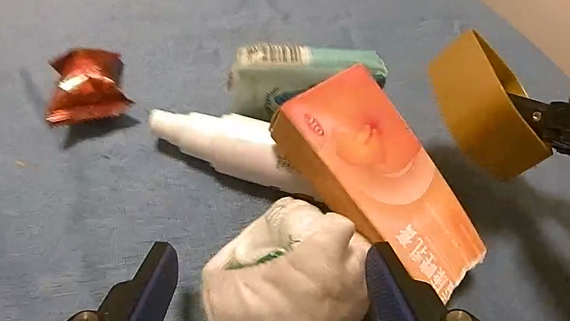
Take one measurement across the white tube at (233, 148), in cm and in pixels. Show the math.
Actual size ≈ 2.8 cm
Opposite edges: (227, 174), (243, 116)
Apparent size = √((243 - 227)² + (174 - 116)²) = 60 px
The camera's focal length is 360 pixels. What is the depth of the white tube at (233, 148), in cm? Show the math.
Depth = focal length × actual size / apparent size = 360 × 2.8 / 60 = 16.8 cm
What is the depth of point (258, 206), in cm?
17.0
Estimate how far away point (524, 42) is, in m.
0.354
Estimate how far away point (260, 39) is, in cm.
27.2
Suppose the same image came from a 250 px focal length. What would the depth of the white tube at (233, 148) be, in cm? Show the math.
Depth = focal length × actual size / apparent size = 250 × 2.8 / 60 = 11.7 cm
